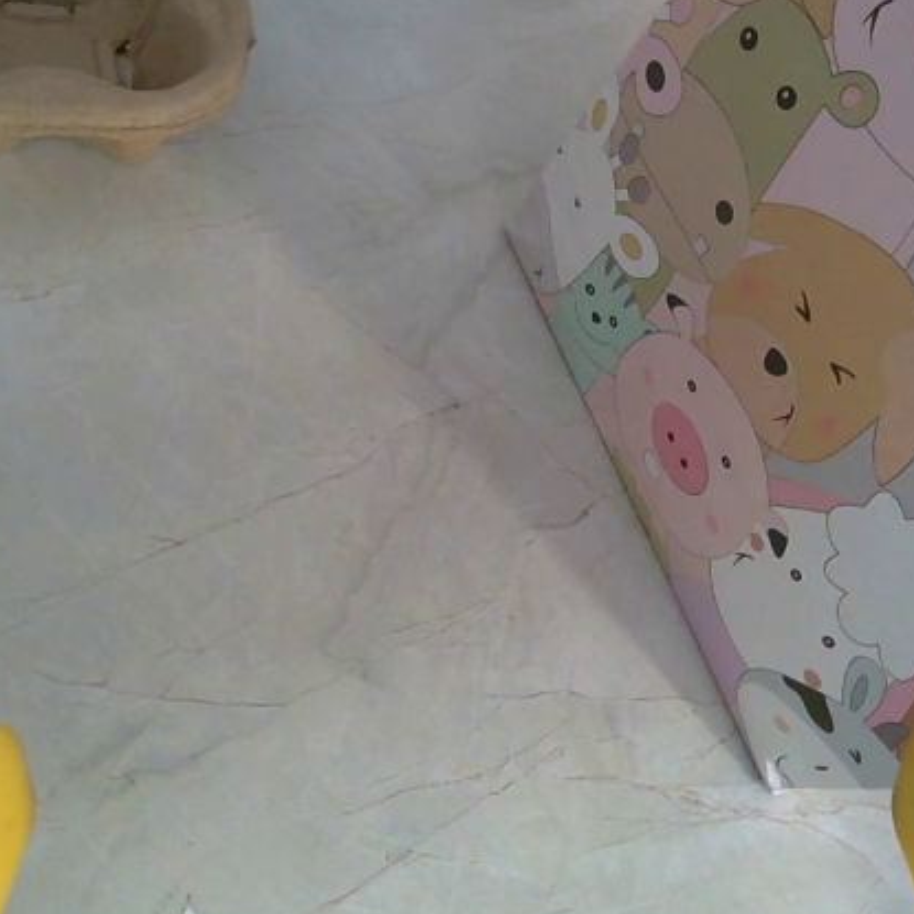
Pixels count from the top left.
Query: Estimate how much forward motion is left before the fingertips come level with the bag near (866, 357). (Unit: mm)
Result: 117 millimeters
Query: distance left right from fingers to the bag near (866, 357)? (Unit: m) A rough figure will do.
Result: right 0.09 meters
